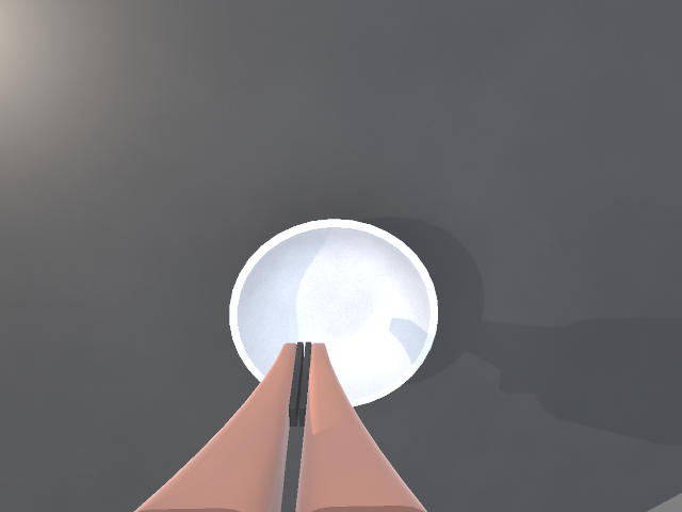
Is point column 642, row 479 left or right of the gripper, and by how much in centimetres? Roughly is fine. Reply in plain English.
=> The arm's lateral step to align the jaws with point column 642, row 479 is 17 centimeters to the right.
I need the approach-axis distance from the fingertips to the bowl at column 337, row 304. (in centimetres) Roughly is fine. Reply in plain English.
=> Counting only the direction the gripper points, the bowl at column 337, row 304 is ahead of the jaw tips by 4 centimeters.
how far to point column 517, row 268 from the fingertips
(in centimetres) Roughly is fine. Reply in plain English.
=> Straight-line range from the fingertips to point column 517, row 268: 10 centimeters.
How far sideways, vertically and forward or back is point column 632, row 405 from the tool tip in centimetres? Roughly is fine. Reply in plain English.
=> Relative to the jaws and in their own frame, point column 632, row 405 is 16 centimeters to the right, 6 centimeters down and 5 centimeters forward.
How far left/right must the TCP travel to sit in line with the bowl at column 337, row 304 in centimetres? Roughly is fine. Reply in plain English.
=> Taken left-right from the claw, the bowl at column 337, row 304 is located 1 centimeter to the right.
vertical gripper-frame offset to point column 642, row 479 in centimetres? Roughly is fine. Reply in plain English.
=> The up/down move of the end effector in its own frame that lines it up with point column 642, row 479 is 11 centimeters down.
